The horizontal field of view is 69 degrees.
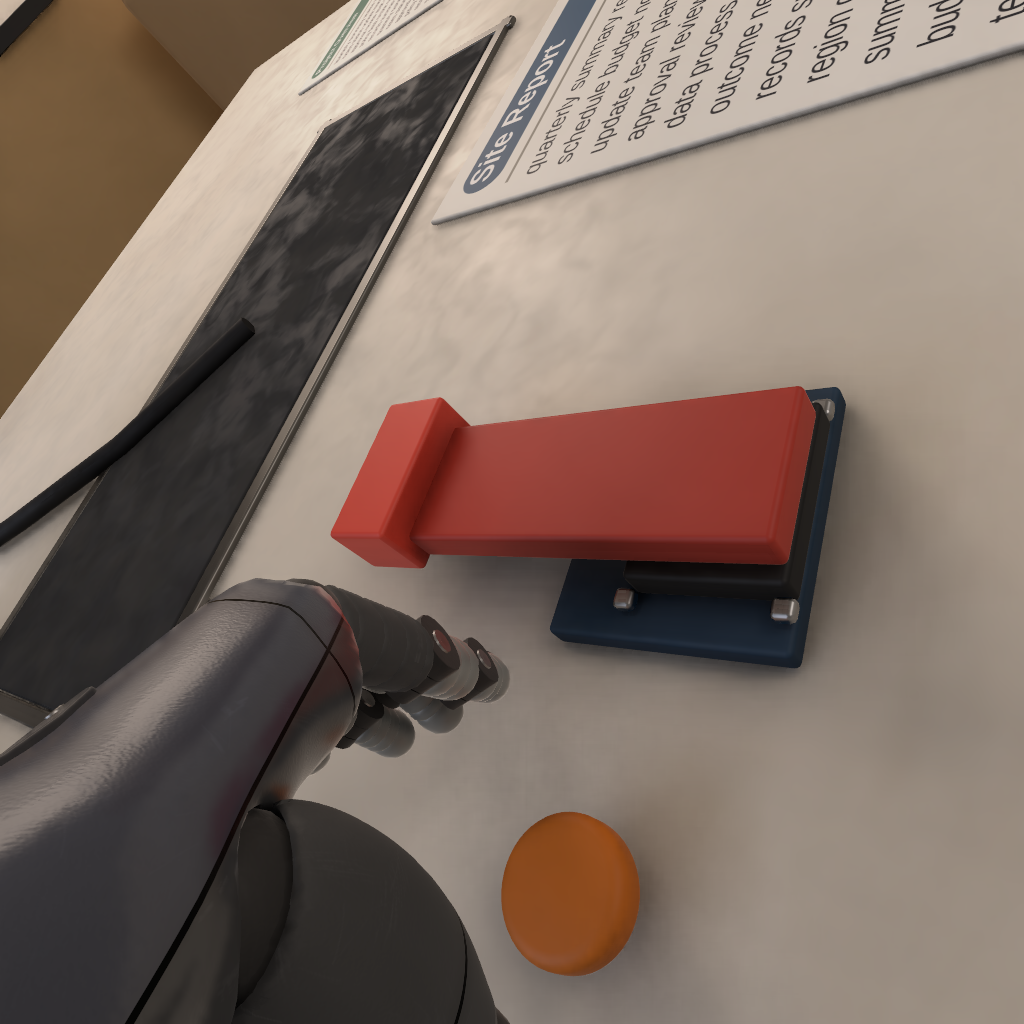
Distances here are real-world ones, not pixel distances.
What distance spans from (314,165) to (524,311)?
17.59 inches

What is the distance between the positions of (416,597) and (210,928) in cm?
23.3

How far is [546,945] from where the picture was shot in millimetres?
175

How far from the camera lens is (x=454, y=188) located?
493mm

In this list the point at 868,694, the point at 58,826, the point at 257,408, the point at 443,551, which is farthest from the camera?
the point at 257,408

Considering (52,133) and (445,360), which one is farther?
(52,133)

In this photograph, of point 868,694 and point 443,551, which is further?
point 443,551

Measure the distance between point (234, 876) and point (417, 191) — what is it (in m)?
0.52

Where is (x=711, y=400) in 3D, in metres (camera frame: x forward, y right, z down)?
(0.221, 0.059, -0.033)

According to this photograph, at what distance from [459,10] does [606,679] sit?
725 millimetres

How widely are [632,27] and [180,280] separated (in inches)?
21.07

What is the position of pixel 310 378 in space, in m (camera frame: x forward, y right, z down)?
(0.464, -0.125, -0.083)

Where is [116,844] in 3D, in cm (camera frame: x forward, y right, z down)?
(7.3, -3.8, 3.2)

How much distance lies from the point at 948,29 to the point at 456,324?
247mm

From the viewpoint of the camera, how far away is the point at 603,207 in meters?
0.38

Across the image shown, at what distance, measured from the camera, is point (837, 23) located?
0.34 m

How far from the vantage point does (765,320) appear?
276mm

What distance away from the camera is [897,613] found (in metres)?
0.20

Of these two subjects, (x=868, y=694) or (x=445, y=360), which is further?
(x=445, y=360)

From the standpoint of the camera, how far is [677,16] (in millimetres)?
438

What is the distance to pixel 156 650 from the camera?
0.361 feet

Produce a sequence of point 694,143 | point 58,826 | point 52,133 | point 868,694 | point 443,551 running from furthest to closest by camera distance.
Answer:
point 52,133 > point 694,143 > point 443,551 > point 868,694 > point 58,826

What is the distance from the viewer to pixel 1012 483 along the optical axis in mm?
195
